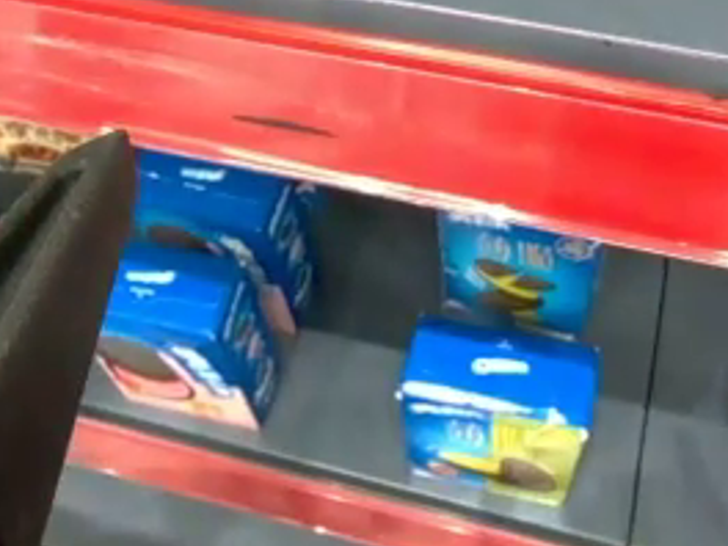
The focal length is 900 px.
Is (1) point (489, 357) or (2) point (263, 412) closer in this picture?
(1) point (489, 357)

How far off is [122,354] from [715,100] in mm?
445

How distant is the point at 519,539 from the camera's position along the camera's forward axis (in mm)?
581

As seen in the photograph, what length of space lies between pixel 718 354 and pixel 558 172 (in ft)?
1.464

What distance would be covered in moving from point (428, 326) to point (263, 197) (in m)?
0.136

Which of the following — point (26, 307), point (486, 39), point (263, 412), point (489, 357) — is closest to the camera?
point (26, 307)

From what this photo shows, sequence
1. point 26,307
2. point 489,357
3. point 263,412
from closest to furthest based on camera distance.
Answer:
1. point 26,307
2. point 489,357
3. point 263,412

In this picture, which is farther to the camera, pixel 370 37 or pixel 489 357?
pixel 489 357

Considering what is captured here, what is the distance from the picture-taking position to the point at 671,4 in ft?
0.671

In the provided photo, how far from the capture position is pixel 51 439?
0.322 feet

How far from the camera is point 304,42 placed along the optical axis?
21.8cm

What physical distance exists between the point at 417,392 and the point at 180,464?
231 millimetres

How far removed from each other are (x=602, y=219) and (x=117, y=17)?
134mm

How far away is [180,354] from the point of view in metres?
0.549

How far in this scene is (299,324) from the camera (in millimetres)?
651

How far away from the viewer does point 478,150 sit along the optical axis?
0.733 ft

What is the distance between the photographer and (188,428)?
0.631m

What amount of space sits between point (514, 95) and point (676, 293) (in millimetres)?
472

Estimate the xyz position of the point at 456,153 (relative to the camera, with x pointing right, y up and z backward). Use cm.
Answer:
(2.4, 3.1, -22.6)

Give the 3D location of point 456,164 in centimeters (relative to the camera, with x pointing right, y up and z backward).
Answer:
(2.4, 2.8, -22.8)

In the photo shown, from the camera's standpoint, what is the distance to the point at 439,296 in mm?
651

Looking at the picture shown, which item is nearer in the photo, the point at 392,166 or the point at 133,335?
the point at 392,166

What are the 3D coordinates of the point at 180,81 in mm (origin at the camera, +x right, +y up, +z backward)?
(-48, 51, -237)
